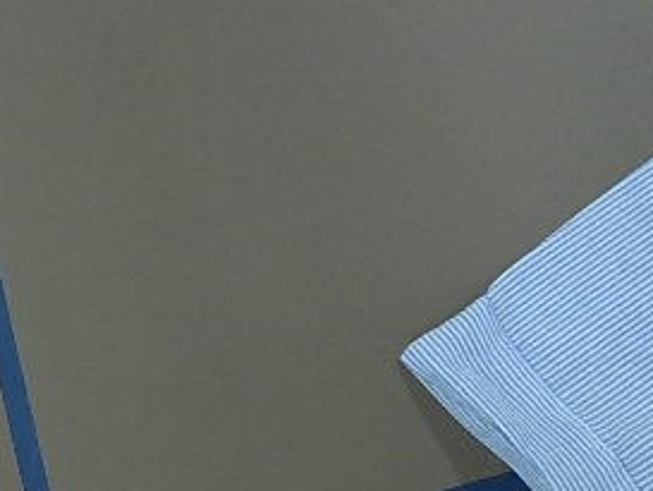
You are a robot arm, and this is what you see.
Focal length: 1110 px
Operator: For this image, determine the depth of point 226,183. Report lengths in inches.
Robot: 18.3 in
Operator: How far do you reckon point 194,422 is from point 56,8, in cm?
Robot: 19.0 cm
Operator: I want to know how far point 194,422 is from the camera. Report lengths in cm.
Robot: 43.9 cm
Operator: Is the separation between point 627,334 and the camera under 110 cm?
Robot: yes
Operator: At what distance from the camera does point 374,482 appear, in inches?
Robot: 17.2 in
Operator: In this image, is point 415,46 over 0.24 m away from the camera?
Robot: yes
